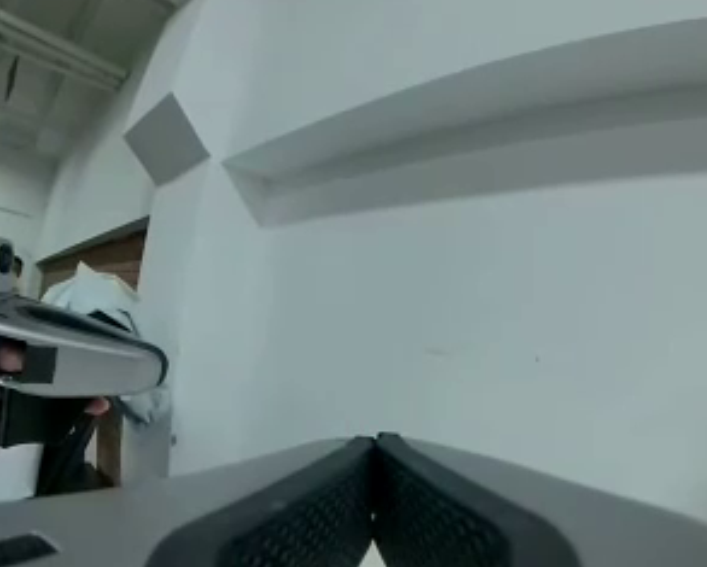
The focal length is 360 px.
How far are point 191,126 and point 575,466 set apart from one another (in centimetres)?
112.6

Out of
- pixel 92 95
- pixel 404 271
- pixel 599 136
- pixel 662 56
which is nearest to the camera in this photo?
pixel 662 56

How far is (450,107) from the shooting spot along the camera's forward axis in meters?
0.621

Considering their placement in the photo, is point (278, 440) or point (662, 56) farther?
point (278, 440)

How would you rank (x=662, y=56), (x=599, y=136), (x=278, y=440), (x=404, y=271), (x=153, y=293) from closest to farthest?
(x=662, y=56)
(x=599, y=136)
(x=404, y=271)
(x=278, y=440)
(x=153, y=293)

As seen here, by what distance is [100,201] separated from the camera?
2.029 meters

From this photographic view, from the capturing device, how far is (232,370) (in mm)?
971

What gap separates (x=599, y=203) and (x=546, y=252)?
0.119 m

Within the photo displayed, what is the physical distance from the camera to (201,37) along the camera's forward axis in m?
0.884

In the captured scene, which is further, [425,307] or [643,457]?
[425,307]

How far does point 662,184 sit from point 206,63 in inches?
44.17

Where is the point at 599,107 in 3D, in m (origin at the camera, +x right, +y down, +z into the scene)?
(0.429, -0.306, 0.511)

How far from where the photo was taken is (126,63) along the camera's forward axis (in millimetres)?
2568

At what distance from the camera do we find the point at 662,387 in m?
0.411

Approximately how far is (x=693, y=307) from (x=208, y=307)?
1012 millimetres

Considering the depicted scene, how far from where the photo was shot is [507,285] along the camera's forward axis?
0.585 m

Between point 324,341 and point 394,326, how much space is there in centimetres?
19.1

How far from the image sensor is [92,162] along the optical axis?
8.160 feet

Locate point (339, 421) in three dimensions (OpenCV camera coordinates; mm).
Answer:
(-34, 297, 768)

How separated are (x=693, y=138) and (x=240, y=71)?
113.8cm

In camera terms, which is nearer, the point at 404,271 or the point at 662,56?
the point at 662,56

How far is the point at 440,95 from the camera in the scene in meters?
0.587

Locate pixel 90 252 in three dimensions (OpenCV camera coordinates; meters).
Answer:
(-1.874, -0.194, 2.315)
